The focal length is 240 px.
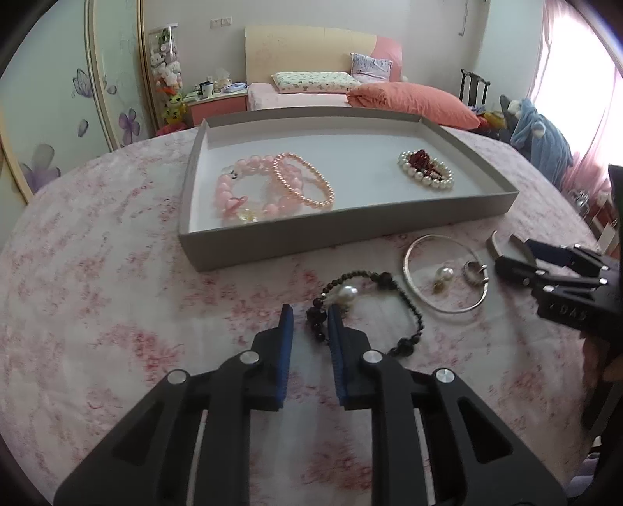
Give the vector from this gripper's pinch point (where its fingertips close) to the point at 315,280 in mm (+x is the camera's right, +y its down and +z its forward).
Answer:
(3, -18, 15)

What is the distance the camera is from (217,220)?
16.9 cm

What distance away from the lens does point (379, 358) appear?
7.2 centimetres

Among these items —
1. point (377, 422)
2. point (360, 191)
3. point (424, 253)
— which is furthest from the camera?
point (360, 191)

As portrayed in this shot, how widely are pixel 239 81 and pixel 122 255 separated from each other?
6.980 feet

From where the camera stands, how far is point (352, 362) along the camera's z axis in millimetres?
75

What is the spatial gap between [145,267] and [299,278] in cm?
11.2

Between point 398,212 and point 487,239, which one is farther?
point 487,239

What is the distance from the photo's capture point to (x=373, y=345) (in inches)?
4.73

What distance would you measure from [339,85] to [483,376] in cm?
188.9

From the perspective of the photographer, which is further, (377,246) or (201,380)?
(377,246)

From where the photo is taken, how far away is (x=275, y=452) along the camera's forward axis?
0.08 m

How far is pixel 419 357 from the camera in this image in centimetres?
11.5

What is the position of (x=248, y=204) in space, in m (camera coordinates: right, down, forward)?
(-0.046, -0.036, 0.171)

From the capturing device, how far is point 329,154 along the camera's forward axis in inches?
9.70

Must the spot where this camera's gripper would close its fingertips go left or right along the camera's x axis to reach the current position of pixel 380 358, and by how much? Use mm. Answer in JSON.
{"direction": "right", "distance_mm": 23}

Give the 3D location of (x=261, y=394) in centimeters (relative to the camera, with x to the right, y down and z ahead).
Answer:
(-1.4, 4.1, 6.1)

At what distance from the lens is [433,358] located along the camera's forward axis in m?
0.12

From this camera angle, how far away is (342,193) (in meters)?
0.20

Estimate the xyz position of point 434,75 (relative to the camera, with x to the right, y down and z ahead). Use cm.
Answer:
(141.4, -203.9, 187.8)

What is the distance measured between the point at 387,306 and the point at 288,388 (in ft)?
0.24

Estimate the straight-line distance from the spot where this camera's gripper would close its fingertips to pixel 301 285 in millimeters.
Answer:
21

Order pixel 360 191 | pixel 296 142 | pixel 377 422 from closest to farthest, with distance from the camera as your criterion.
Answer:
pixel 377 422, pixel 360 191, pixel 296 142

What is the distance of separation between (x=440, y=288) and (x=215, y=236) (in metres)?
0.14

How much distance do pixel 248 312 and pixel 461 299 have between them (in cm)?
14.0

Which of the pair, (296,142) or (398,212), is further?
(296,142)

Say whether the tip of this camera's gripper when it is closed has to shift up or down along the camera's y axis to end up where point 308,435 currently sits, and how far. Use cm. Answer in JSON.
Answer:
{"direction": "down", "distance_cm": 5.1}
